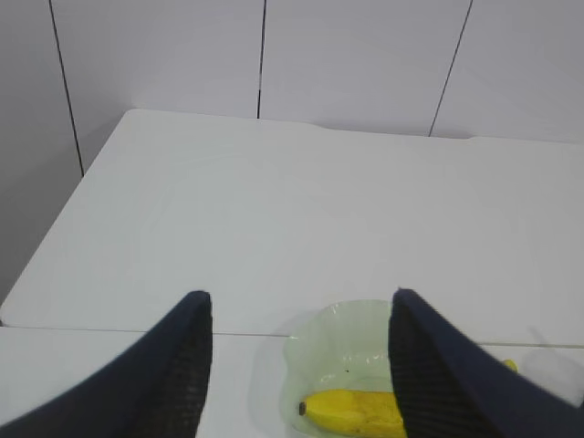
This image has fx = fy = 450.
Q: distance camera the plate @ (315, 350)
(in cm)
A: That's 46.7cm.
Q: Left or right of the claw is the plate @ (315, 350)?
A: The answer is right.
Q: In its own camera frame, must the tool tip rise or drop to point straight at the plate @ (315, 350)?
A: In the picture, down.
